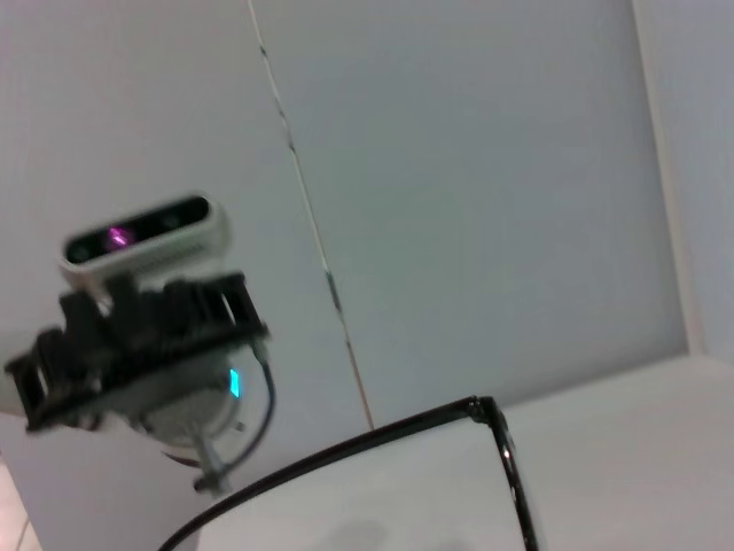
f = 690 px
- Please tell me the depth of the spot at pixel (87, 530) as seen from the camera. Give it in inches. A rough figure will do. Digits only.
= 30
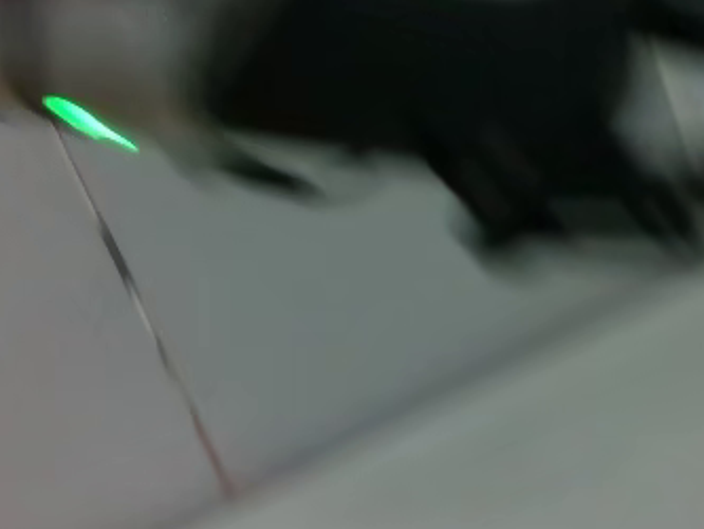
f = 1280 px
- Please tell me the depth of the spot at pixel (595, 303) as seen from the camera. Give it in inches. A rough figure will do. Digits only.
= 35
